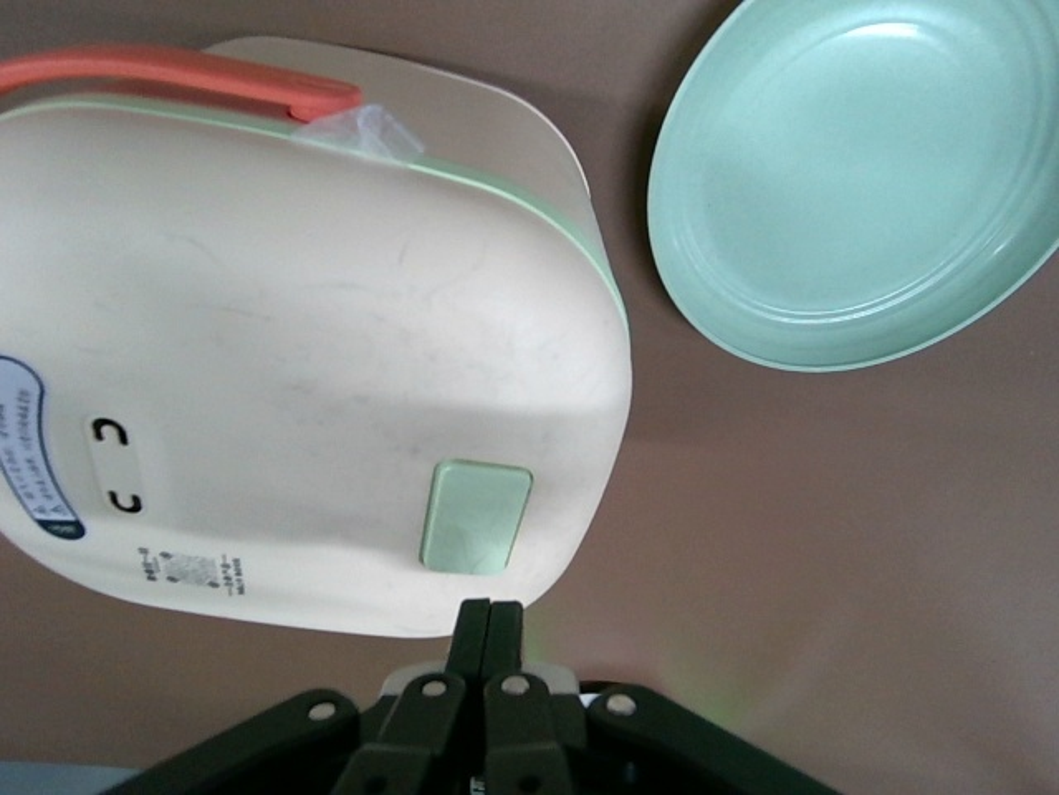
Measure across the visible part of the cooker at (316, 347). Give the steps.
Physical span ≈ 21.1 cm
Endpoints: (316, 43), (316, 628)
Apparent span = 628 - 43 = 585 px
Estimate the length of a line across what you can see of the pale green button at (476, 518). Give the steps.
Physical span ≈ 2.6 cm
Endpoints: (426, 510), (519, 526)
Apparent span = √((519 - 426)² + (526 - 510)²) = 94 px
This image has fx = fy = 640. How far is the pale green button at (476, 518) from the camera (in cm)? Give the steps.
Distance = focal length · physical span / apparent span = 640 · 2.6 / 94 = 17.7 cm
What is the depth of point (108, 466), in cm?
16.4
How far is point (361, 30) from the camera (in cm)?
26.8
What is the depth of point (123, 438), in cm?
15.8
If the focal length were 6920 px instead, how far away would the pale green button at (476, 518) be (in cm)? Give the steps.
Distance = focal length · physical span / apparent span = 6920 · 2.6 / 94 = 191.4 cm
